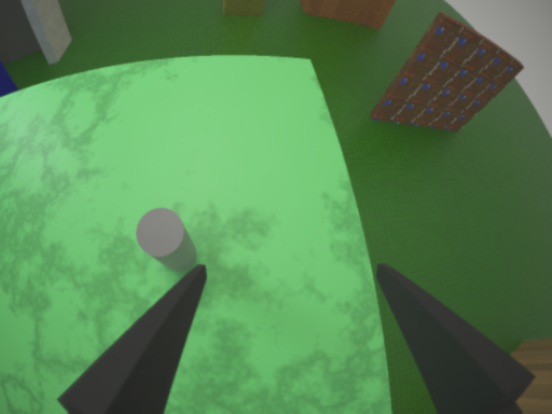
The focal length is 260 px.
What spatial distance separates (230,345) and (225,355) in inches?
0.40

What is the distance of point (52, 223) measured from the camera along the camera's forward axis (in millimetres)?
209

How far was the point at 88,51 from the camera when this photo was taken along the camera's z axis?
1.12 meters

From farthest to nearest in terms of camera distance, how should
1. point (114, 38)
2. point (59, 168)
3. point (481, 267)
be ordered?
point (114, 38)
point (481, 267)
point (59, 168)

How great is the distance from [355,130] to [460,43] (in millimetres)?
663

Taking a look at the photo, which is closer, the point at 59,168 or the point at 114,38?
the point at 59,168

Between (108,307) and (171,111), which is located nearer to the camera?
(108,307)

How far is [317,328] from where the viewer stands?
0.23m

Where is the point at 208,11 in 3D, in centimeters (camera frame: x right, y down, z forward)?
(-46.8, -136.0, 140.7)

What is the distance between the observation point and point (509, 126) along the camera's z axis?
170.7cm

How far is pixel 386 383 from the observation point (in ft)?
0.70

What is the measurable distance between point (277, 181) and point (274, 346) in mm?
166

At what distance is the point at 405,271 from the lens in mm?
957

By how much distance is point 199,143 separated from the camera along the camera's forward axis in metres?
0.28

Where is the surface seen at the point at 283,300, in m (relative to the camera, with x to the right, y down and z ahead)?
(0.007, 0.087, 0.231)

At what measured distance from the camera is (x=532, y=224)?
1.28 meters

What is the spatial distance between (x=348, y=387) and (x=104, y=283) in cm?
25.9
